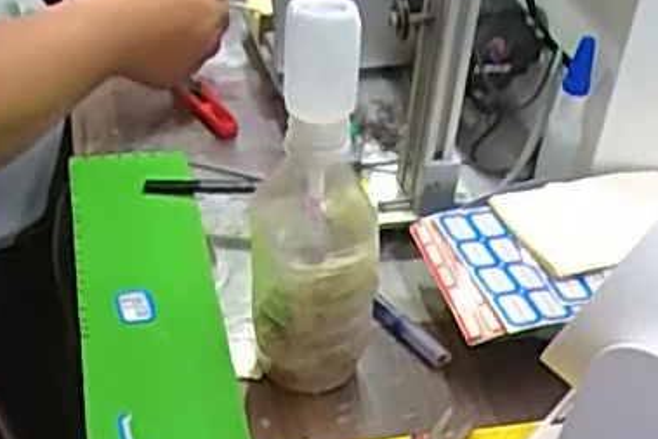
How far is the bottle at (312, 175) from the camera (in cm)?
50.8
